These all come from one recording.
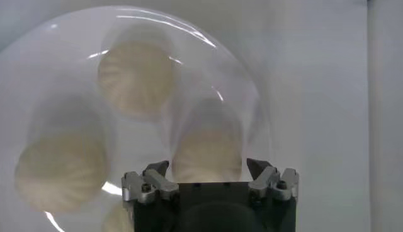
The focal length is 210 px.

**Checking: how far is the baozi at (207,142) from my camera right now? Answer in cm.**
24.0 centimetres.

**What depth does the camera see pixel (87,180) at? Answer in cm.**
22.9 centimetres.

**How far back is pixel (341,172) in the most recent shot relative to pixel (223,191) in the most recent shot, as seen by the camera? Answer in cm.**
13.8 centimetres.

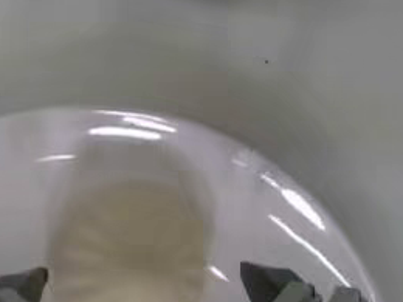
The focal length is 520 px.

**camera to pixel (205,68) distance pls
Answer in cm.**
29.7 centimetres.

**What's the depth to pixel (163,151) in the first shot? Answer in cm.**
24.8 centimetres.

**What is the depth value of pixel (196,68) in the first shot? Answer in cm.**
25.4 centimetres.

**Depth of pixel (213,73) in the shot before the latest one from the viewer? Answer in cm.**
25.6 centimetres.

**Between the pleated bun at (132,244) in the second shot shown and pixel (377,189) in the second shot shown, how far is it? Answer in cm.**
14.6 centimetres.

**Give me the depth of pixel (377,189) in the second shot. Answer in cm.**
31.0 centimetres.

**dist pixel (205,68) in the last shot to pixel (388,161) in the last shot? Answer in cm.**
12.0 centimetres.

